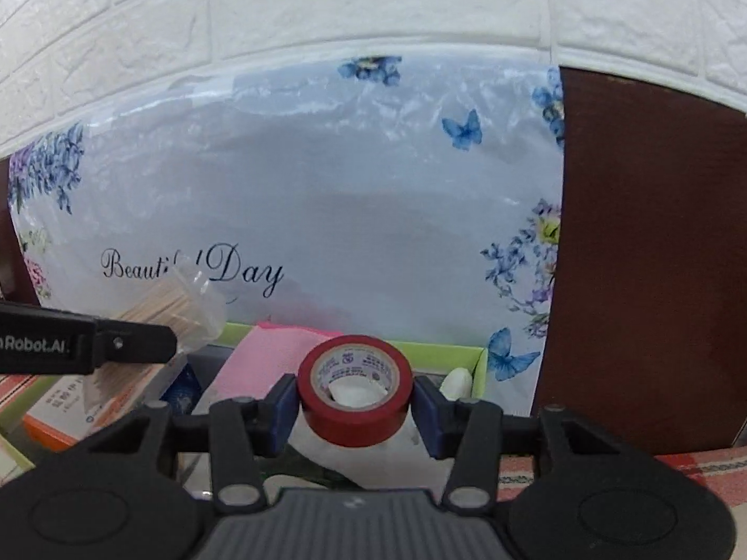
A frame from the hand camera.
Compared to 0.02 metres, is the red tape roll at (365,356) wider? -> Yes
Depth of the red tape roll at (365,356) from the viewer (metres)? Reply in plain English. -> The red tape roll at (365,356) sits 0.137 metres from the camera.
